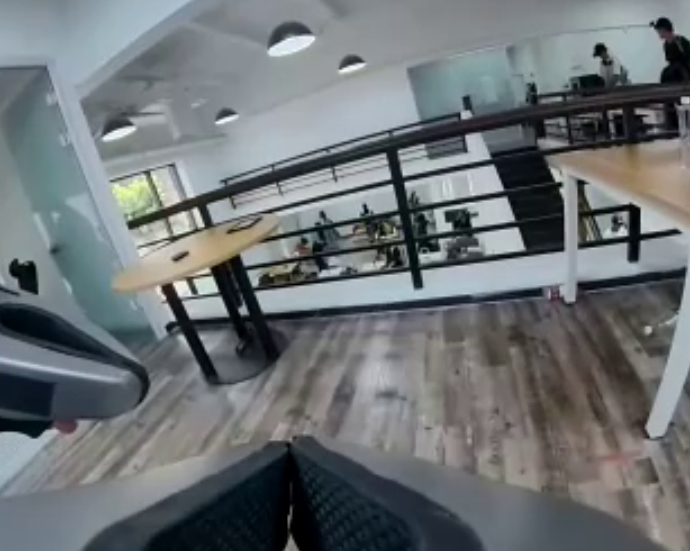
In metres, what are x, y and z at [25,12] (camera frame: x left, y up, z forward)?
(2.307, 2.005, 1.456)

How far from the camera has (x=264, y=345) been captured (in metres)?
1.882

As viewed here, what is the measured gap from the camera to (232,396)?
165.5cm

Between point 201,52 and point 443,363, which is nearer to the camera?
point 443,363

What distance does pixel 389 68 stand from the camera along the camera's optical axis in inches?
251.05

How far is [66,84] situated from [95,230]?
1158 millimetres

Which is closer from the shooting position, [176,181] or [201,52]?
[201,52]

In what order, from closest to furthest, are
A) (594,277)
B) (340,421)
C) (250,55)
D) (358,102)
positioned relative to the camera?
(340,421)
(594,277)
(250,55)
(358,102)

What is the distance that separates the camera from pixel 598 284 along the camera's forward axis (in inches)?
66.73

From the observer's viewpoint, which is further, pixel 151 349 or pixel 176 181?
pixel 176 181

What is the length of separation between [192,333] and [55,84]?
83.34 inches

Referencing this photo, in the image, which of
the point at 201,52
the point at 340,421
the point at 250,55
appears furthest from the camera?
the point at 250,55

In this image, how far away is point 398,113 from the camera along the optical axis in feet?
21.902

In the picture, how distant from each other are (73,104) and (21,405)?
287.5 centimetres

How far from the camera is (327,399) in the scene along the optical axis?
150.9cm

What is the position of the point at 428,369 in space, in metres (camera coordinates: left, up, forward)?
(-0.387, -0.433, 1.538)

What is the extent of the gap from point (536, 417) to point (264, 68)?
288.54 inches

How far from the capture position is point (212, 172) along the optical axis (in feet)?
25.776

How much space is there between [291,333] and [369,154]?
1185 mm

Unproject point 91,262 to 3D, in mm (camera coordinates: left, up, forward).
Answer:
(2070, 106, 2318)

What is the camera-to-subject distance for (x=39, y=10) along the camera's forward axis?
5.059 feet

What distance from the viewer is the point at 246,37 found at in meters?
4.858

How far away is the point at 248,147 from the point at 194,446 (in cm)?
739.0
